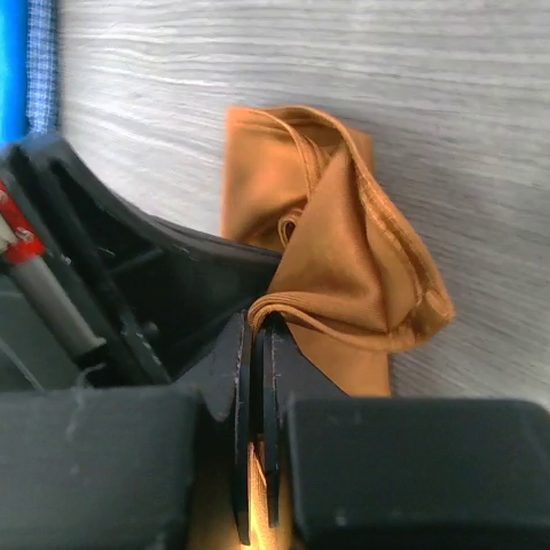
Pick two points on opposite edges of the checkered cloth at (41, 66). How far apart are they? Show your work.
Physical size ~ 2.2 cm
Edges: (26, 66), (57, 66)
Size in pixels = 57 - 26 = 31 px
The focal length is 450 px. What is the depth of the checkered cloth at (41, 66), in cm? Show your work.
Depth = focal length * physical size / size in pixels = 450 * 2.2 / 31 = 31.9 cm
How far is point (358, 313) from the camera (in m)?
0.134
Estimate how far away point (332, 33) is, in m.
0.176
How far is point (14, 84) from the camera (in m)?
0.341
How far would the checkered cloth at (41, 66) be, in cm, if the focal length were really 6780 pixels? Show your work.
Depth = focal length * physical size / size in pixels = 6780 * 2.2 / 31 = 481.2 cm
